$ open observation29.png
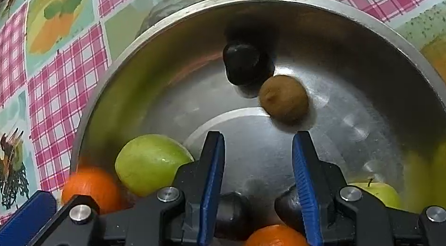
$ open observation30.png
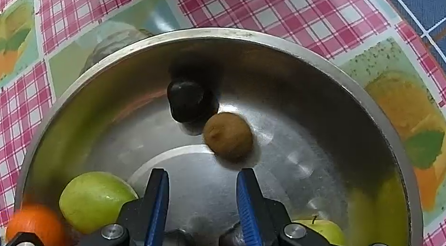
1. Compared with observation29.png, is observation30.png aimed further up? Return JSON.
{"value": "yes"}
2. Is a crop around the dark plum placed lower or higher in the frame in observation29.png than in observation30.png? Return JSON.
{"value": "higher"}
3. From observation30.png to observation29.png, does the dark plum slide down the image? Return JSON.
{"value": "no"}
